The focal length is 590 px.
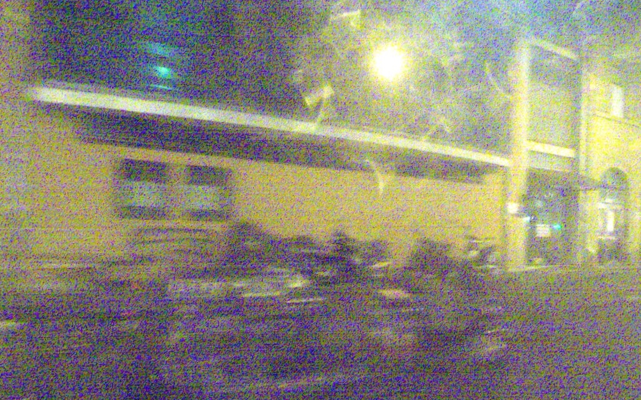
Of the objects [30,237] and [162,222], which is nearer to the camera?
[30,237]

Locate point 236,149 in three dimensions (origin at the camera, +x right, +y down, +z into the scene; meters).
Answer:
(-1.68, -0.98, 12.34)

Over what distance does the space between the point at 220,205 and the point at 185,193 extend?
0.83 m

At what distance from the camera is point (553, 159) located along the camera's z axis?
1929 centimetres

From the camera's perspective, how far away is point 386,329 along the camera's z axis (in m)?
6.81

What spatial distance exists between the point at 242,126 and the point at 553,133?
11.9m

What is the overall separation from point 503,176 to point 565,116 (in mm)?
4298

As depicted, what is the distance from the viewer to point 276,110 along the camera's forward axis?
1181cm

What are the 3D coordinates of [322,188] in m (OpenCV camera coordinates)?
(0.07, -0.24, 13.52)

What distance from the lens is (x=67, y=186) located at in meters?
10.5

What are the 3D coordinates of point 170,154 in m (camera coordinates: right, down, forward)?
(-2.81, -0.81, 11.53)

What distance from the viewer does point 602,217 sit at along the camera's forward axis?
20.8 metres

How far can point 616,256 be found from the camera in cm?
2156

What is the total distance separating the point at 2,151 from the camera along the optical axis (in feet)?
32.7

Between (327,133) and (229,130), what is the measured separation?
200cm

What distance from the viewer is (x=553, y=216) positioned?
62.1 ft

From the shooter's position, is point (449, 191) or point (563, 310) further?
point (449, 191)

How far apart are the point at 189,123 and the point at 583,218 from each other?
46.1 ft

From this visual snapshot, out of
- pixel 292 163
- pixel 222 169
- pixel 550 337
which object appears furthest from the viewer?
pixel 292 163

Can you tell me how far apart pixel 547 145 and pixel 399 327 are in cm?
1430

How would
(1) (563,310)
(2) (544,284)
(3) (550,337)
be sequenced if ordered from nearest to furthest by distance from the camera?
(3) (550,337)
(1) (563,310)
(2) (544,284)

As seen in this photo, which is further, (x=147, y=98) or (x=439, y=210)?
(x=439, y=210)

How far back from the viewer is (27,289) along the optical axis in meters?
9.81
